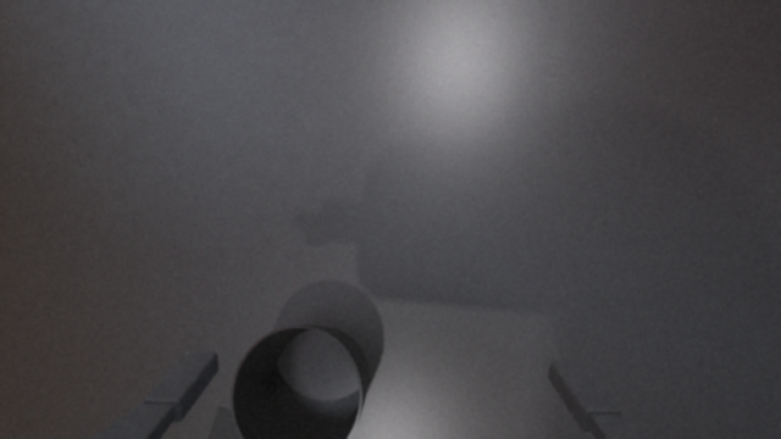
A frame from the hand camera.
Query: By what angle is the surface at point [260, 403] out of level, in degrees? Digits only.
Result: 85
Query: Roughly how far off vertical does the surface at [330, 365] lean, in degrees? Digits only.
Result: 90
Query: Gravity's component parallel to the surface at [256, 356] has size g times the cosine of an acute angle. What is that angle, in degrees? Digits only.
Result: 5
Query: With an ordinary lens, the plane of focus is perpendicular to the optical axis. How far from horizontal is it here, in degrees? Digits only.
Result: 13
